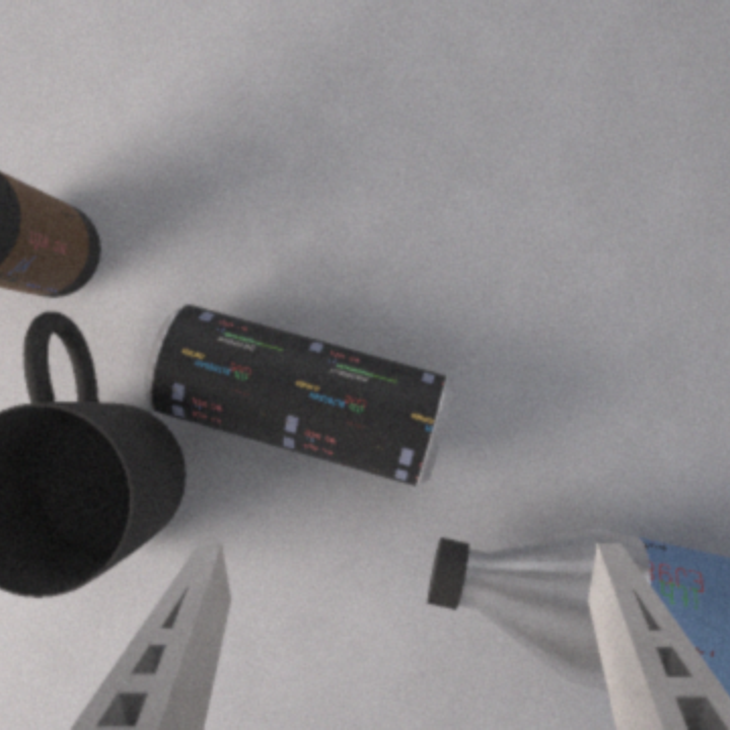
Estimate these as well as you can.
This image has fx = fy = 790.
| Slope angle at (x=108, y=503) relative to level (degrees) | 0 deg |
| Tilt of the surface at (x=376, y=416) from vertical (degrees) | 88 deg |
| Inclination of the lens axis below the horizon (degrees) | 86 deg |
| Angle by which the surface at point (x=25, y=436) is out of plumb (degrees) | 2 deg |
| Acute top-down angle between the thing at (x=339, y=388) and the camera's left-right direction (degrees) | 16 deg |
